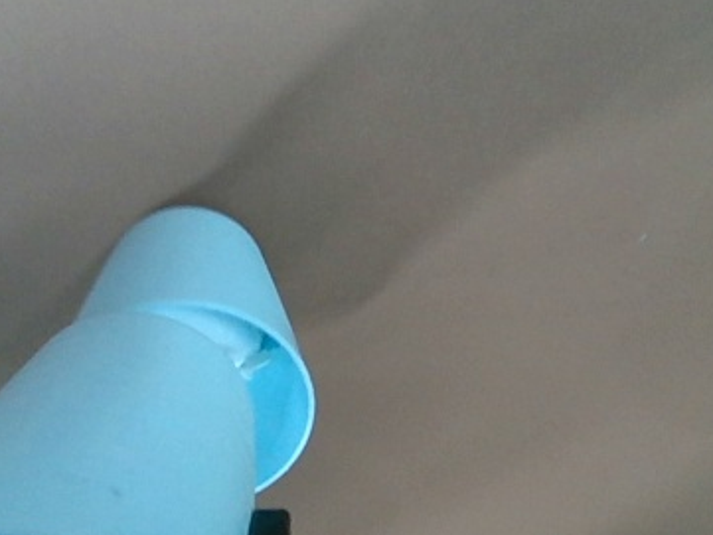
Q1. From where the camera is, is the spot at (372, 462) the more distant one compared to the spot at (702, 58)? Return a boolean.
A1. true

Q2. From where the camera is, is the spot at (119, 220) the more distant one compared to the spot at (571, 283)? Return a boolean.
A2. false

Q3. From where the camera is, is the spot at (664, 303) the more distant one compared to the spot at (93, 391)? Return a boolean.
A3. true

Q4. Check whether the distance from the camera to the spot at (210, 356) exceeds 2.9 inches. Return a boolean.
A4. true

